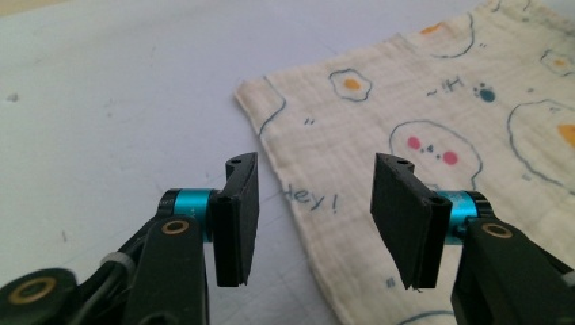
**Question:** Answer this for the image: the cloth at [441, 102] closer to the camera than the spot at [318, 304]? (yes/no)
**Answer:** no

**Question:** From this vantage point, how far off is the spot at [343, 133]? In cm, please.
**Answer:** 17.1 cm

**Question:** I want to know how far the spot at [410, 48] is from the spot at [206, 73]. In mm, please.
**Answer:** 151 mm

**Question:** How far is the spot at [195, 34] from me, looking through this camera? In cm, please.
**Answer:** 21.4 cm

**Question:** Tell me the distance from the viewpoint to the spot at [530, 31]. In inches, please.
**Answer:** 9.6 in

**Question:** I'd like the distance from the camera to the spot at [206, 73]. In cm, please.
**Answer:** 19.2 cm

